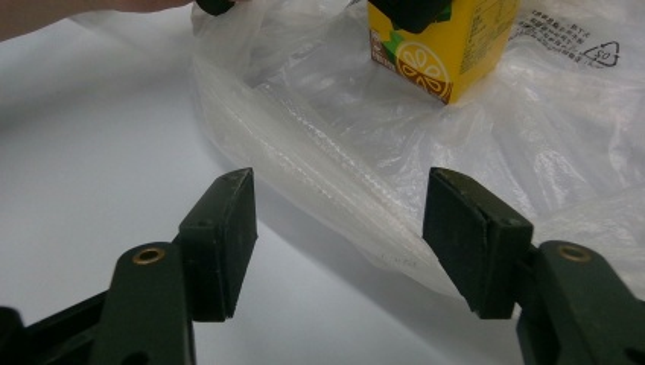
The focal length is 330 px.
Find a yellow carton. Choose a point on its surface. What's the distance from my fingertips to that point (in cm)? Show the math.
Where the fingertips would meet: pixel (348, 201), depth ≈ 11.2 cm
Yellow carton: pixel (441, 55), depth ≈ 16.0 cm
Forward = object depth − fingertip depth = 16.0 − 11.2 = 4.8 cm
Right of the fingertips ≈ 4.9 cm
Down from the fingertips ≈ -6.8 cm
Total distance = √(forward² + right² + down²) = √(4.8² + 4.9² + (-6.8)²) = 9.7 cm
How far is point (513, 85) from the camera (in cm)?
18.0
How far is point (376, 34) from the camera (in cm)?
19.2
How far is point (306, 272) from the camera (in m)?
0.16
